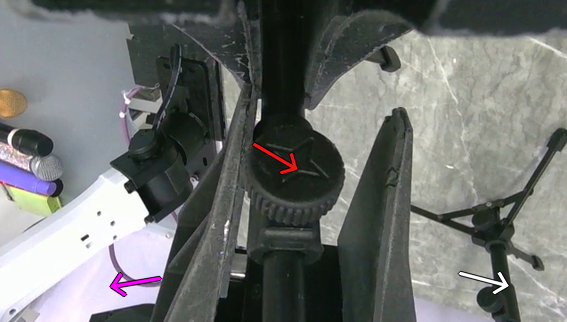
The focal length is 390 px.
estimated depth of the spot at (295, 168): 4 inches
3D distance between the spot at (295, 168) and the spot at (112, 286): 26 inches
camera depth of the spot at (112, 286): 26 inches
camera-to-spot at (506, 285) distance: 14 inches
